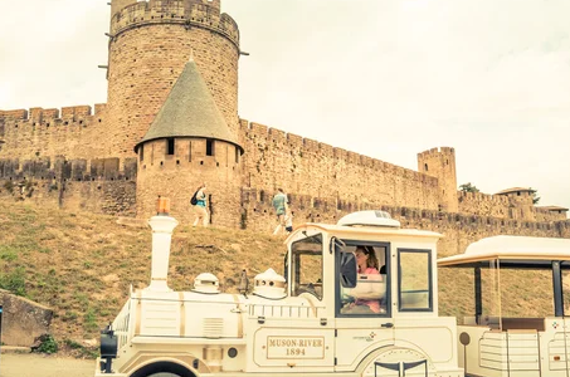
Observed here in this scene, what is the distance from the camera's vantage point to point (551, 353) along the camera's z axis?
7.69 m

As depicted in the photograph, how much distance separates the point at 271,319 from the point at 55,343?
20.1 ft

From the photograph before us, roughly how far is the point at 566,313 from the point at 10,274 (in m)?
11.3

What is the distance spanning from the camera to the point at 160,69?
29.3m

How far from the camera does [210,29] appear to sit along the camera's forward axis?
3047cm

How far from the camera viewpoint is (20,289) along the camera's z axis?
471 inches

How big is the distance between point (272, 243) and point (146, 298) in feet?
39.4

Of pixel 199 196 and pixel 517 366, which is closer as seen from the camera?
pixel 517 366

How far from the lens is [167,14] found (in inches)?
1171

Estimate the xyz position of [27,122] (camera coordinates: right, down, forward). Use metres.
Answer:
(-15.89, -4.07, 34.74)

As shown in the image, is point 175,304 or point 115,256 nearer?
point 175,304

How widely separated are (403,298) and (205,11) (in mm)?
26562

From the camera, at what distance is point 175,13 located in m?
29.8

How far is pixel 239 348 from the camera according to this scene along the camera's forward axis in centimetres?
636

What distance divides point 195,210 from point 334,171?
18863mm

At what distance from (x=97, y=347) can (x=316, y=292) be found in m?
5.76

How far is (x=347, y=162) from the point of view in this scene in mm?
40066

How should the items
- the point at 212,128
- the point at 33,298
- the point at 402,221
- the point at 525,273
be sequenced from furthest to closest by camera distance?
the point at 402,221 → the point at 212,128 → the point at 33,298 → the point at 525,273

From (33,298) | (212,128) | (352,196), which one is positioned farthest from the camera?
(352,196)

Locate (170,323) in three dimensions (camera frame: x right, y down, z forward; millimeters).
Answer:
(-1265, 1494, 6229)

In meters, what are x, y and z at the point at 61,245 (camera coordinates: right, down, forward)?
(-5.81, 1.48, 14.62)

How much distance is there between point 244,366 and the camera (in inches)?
248

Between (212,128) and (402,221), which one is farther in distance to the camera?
(402,221)
